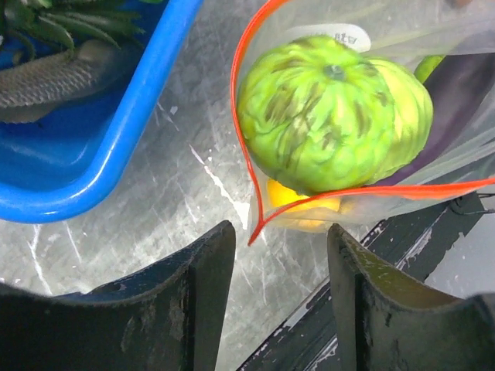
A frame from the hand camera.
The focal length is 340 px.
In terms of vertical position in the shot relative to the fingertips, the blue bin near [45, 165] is further up.
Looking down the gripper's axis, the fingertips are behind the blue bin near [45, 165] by 10.8 centimetres.
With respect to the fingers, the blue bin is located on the left.
